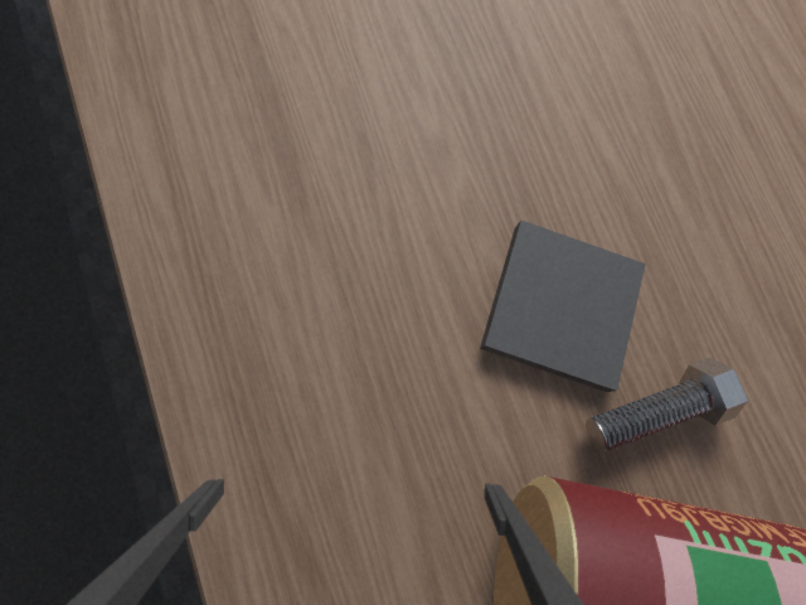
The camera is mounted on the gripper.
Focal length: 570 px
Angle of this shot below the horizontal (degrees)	76
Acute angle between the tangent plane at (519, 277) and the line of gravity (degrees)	90
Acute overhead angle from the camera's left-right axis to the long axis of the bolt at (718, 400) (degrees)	19
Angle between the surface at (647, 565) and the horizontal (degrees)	26
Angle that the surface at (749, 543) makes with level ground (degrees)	50
